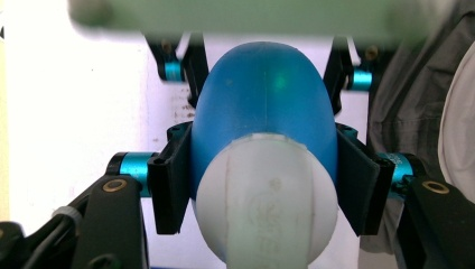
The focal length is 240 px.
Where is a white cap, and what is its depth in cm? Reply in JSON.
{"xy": [268, 202], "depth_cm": 5.8}
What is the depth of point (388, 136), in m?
0.371
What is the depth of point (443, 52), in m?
0.323
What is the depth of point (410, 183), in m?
0.071
